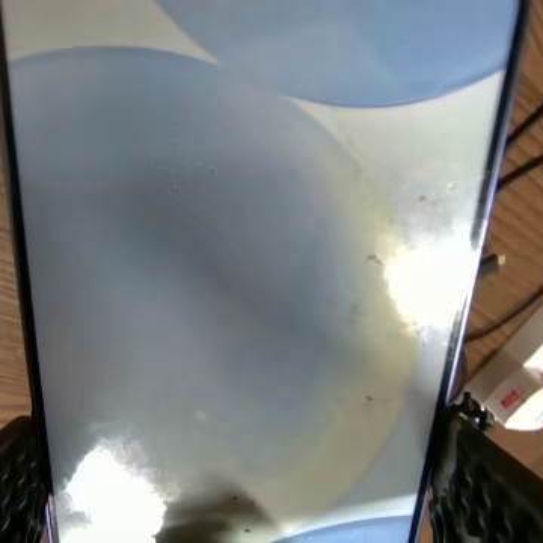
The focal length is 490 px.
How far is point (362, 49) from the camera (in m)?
0.070
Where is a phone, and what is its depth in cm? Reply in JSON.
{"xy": [252, 142], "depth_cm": 7.4}
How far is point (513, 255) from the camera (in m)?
0.352
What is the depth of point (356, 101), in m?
0.073
